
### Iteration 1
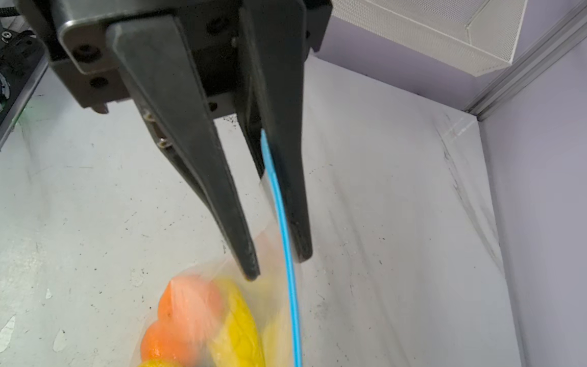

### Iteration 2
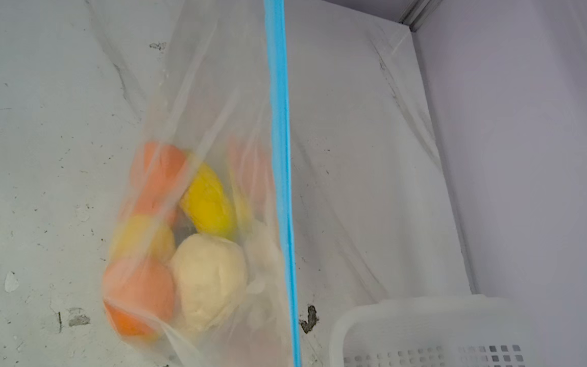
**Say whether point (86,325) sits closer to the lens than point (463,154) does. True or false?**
true

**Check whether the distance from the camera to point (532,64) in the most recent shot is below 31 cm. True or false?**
false

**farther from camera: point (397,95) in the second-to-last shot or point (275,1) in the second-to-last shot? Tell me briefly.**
Farther: point (397,95) in the second-to-last shot

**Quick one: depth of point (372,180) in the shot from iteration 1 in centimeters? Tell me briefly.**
Its depth is about 53.8 cm.

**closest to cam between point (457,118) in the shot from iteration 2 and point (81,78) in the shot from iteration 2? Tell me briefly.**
Going with point (81,78) in the shot from iteration 2.

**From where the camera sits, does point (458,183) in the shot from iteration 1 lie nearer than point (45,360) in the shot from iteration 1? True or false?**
false

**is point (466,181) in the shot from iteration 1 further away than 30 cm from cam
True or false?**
true

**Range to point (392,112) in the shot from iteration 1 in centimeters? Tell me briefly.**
Roughly 62.2 cm from the viewpoint.

